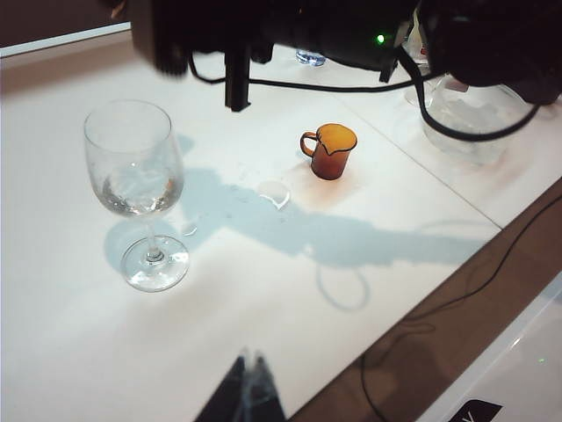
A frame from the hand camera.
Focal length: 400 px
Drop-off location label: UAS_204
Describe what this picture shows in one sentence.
A dark robot arm with a cable reaches over a white table that holds a clear stemmed glass, a small amber pitcher and some spilled liquid.
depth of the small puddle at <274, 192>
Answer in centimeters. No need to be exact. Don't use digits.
fifty-six centimetres
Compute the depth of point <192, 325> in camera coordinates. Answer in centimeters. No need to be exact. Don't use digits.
forty-two centimetres
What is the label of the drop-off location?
The drop-off location is labelled UAS_204.
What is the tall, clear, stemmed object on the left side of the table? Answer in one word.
Wineglass
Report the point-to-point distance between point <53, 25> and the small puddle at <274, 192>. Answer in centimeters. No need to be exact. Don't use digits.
forty-six centimetres
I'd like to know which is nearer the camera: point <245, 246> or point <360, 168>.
point <245, 246>
